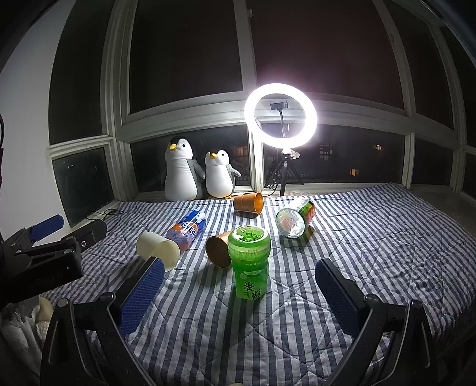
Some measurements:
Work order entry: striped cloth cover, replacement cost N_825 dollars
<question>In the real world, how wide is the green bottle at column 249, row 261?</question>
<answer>57 millimetres</answer>
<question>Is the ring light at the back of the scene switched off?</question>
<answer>No, the ring light is switched on and glowing white.</answer>
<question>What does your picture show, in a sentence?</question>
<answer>It shows a cloth-covered surface holding a green container and various cups and containers, with two penguin figures and a glowing ring light in front of dark windows.</answer>
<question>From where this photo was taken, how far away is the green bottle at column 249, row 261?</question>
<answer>254 millimetres</answer>
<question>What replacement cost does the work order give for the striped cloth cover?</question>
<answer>N_825 dollars</answer>
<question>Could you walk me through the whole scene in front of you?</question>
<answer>A striped, dark-and-light cloth covers a wide surface, with a green container standing upright near the middle and several cups and containers lying or standing behind it. Two penguin figures and a lit ring light on a tripod are at the back, in front of large dark windows. Black gripper parts show along the bottom and left of the view.</answer>
